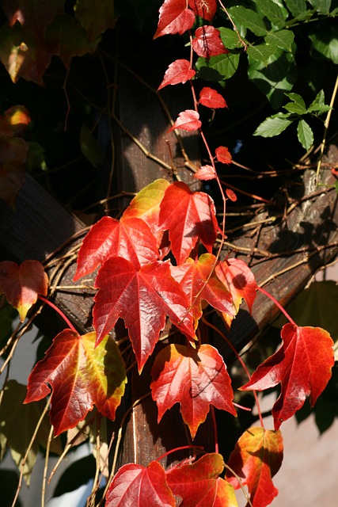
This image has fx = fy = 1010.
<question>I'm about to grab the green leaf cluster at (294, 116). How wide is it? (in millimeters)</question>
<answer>About 78 mm, judging by the image.</answer>
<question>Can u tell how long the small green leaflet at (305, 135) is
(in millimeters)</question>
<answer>Around 29 mm long.</answer>
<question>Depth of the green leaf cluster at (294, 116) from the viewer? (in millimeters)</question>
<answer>Depth: 999 mm.</answer>
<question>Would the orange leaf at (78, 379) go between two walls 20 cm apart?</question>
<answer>yes</answer>
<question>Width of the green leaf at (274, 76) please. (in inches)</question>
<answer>Approximately 1.9 in.</answer>
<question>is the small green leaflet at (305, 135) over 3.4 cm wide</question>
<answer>no</answer>
